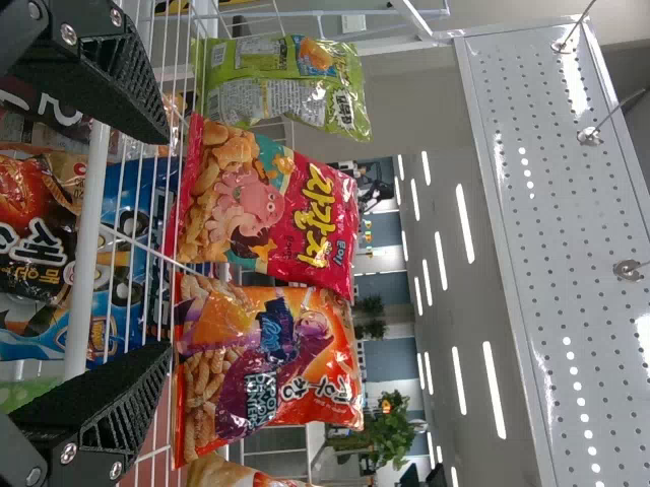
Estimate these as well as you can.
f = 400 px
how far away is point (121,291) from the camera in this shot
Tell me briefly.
Point (121,291) lies at roughly 44.3 centimetres from the camera.

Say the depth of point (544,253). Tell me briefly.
Point (544,253) sits 47.7 centimetres from the camera.

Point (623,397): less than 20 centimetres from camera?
no

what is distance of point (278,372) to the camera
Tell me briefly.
The camera depth at point (278,372) is 38.9 centimetres.

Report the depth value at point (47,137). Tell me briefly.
The z-distance from the camera to point (47,137) is 49.4 centimetres.

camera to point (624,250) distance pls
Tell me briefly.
The depth of point (624,250) is 46.8 centimetres.

